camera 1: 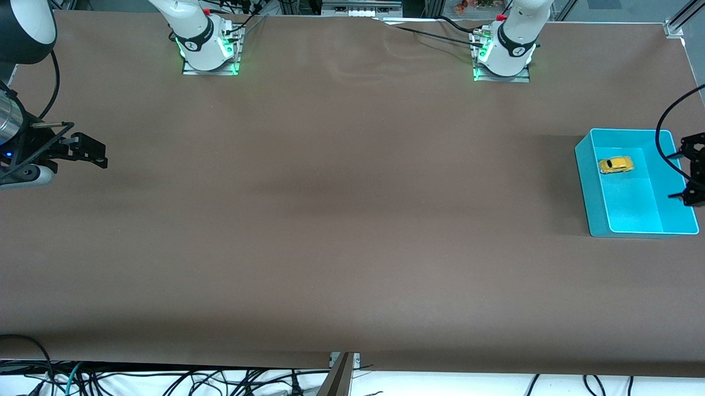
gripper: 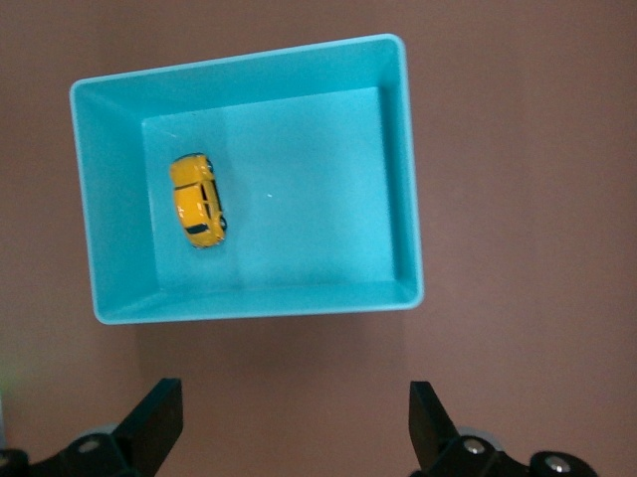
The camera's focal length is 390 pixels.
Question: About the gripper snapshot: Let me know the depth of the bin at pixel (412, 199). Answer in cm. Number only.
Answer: 34.4

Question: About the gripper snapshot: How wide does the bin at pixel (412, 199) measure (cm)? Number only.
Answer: 31.8

